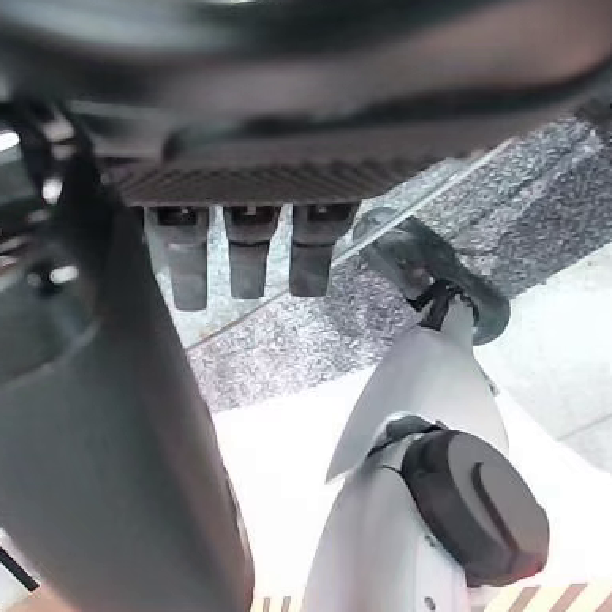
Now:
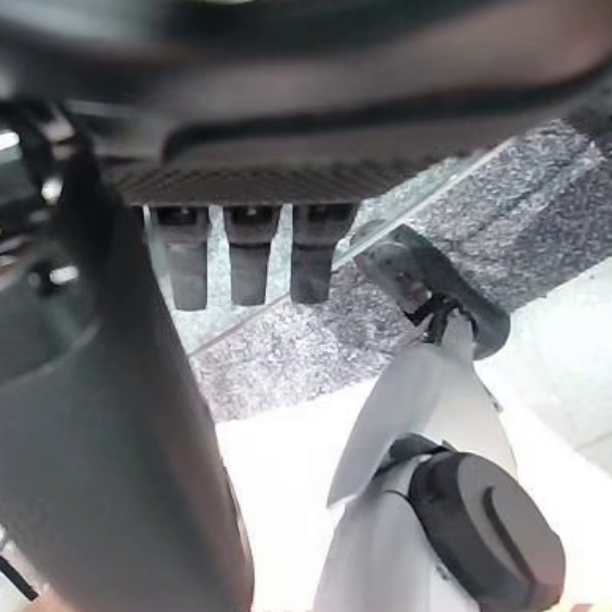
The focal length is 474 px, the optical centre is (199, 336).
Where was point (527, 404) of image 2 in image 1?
[525, 388]
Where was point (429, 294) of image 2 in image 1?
[431, 281]
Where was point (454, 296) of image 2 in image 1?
[456, 282]
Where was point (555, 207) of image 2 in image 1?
[556, 195]
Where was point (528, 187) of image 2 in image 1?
[530, 174]
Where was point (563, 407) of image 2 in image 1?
[561, 391]
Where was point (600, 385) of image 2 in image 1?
[597, 369]
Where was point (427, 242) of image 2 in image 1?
[430, 230]
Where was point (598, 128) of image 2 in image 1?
[599, 116]
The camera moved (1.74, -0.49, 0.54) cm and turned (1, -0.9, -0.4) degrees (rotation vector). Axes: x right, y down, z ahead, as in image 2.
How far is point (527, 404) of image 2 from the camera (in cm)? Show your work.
Same point in image 1: (525, 388)
Lens distortion: small
Corrected for the turn = (525, 388) rotated by (-1, 0.9, 0.4) degrees = (536, 399)
Shift in x = 536 - 527 = 9 px, too small to triangulate
Estimated depth: about 70.0 cm
